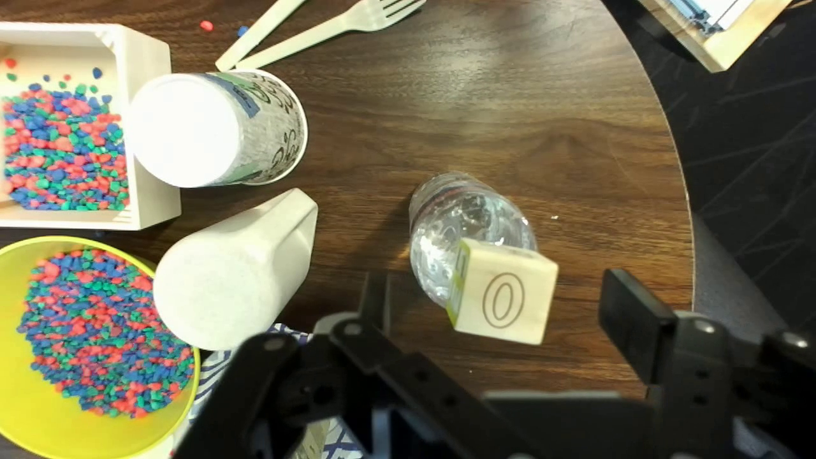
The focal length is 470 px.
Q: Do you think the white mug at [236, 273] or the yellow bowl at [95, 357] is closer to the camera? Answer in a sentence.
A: For the white mug at [236, 273] versus the yellow bowl at [95, 357], closer to the camera is the white mug.
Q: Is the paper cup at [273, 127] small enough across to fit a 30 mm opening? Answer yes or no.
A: No.
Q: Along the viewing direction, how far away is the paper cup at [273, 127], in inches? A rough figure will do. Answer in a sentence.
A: The range from the camera to the paper cup at [273, 127] is 12 in.
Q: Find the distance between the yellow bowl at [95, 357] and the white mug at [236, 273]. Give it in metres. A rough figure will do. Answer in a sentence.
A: The real-world distance between the yellow bowl at [95, 357] and the white mug at [236, 273] is approximately 0.20 m.
